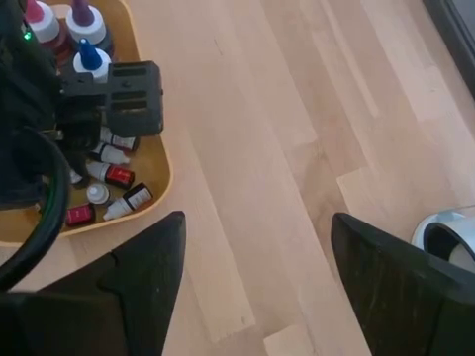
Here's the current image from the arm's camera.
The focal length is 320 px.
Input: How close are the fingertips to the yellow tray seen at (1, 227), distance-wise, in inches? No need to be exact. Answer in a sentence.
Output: Right now, the yellow tray seen at (1, 227) is 9 in from the gripper tips.
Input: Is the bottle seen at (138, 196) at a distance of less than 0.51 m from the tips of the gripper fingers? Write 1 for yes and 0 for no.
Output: 1
